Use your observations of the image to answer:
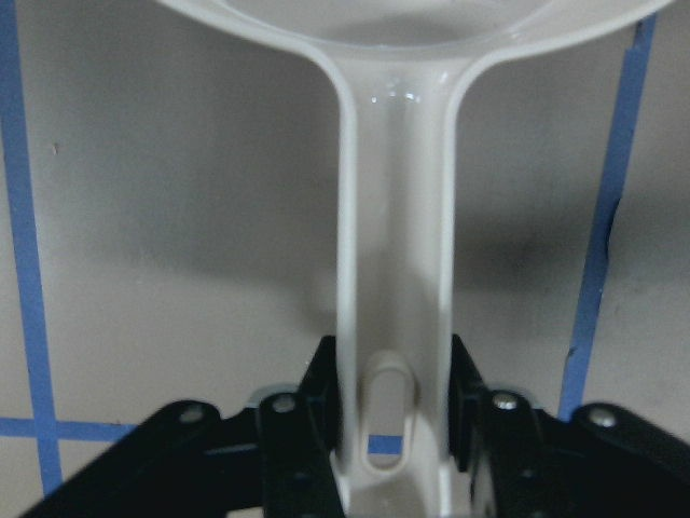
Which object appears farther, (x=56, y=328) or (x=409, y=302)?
(x=56, y=328)

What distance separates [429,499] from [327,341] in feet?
0.178

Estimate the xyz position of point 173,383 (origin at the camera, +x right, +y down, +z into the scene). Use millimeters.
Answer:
(-80, 56, 224)

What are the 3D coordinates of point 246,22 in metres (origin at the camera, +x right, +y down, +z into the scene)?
(-0.037, -0.081, 0.175)

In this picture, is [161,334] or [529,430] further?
[161,334]

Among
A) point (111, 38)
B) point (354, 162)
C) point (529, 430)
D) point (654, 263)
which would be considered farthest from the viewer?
point (654, 263)

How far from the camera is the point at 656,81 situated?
198 mm

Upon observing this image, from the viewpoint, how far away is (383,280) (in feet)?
0.539

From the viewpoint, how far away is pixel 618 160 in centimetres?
20.5

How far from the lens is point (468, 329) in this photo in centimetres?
22.1

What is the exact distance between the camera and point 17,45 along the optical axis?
0.623 feet

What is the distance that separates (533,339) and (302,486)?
0.165 m

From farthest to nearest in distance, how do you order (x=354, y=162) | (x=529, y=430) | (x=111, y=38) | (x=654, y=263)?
(x=654, y=263), (x=111, y=38), (x=354, y=162), (x=529, y=430)

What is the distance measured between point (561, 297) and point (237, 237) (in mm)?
141

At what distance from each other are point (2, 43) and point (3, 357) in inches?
5.12

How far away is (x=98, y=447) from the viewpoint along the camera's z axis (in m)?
0.231

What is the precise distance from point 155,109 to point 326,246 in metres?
0.086

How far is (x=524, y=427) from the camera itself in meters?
0.098

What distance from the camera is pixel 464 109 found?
0.654 feet

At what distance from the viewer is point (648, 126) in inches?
7.97

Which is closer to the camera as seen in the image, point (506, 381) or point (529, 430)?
point (529, 430)

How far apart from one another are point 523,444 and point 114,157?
0.182m

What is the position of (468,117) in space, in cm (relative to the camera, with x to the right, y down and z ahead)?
(4.5, -5.5, 20.0)
